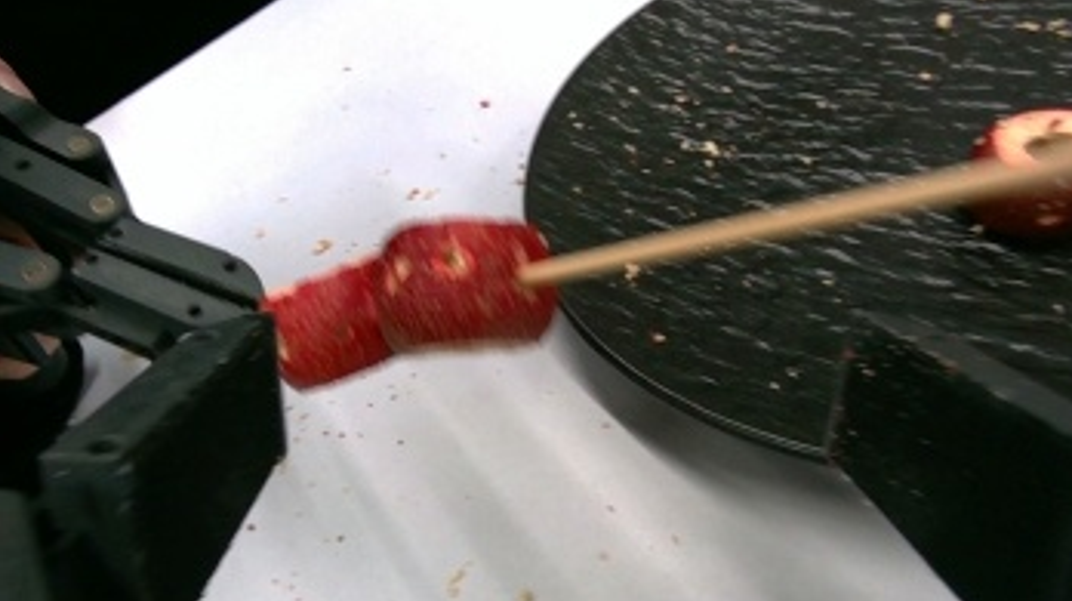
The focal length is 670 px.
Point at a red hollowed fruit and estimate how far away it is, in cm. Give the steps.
Position in the image: (454, 297)
Opposite edges: (461, 219), (470, 342)
Size in the image = √((470 − 461)² + (342 − 219)²) = 123 px
True size ≈ 1.9 cm
Depth = focal length × true size / size in the image = 670 × 1.9 / 123 = 10.3 cm
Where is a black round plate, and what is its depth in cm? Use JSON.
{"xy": [787, 87], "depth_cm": 21.0}
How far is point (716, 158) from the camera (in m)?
0.203
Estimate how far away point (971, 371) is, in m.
0.072
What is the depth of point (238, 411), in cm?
8.1
